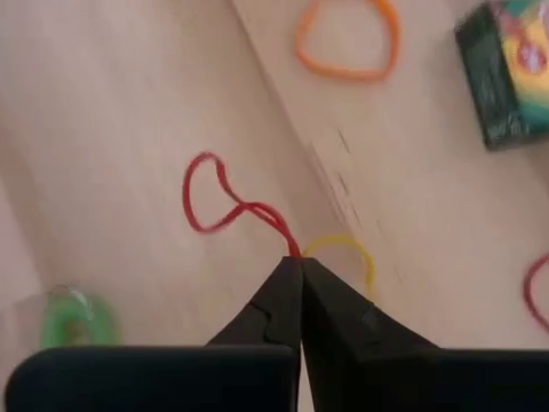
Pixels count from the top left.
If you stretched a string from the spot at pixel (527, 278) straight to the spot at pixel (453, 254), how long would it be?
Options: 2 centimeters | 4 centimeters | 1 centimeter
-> 4 centimeters
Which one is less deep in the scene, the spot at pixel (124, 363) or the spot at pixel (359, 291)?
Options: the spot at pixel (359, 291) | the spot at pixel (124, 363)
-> the spot at pixel (124, 363)
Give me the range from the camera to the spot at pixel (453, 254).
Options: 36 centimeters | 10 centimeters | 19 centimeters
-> 19 centimeters
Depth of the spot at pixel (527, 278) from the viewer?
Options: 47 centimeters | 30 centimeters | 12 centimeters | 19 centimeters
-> 19 centimeters
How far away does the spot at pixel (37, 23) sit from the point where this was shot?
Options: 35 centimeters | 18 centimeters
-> 18 centimeters
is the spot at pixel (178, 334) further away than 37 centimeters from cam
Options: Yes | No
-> No
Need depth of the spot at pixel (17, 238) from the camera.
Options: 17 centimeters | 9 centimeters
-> 17 centimeters
